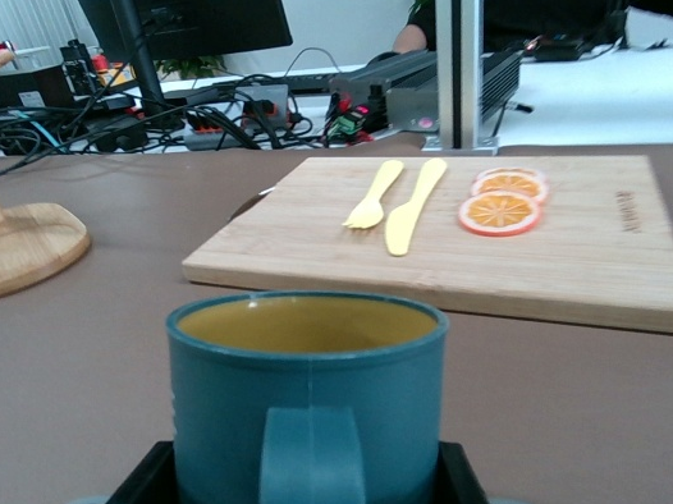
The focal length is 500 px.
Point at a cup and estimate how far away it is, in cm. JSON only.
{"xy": [308, 415], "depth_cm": 10.8}
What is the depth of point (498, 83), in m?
0.68
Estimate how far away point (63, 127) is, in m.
0.87
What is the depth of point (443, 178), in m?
0.44
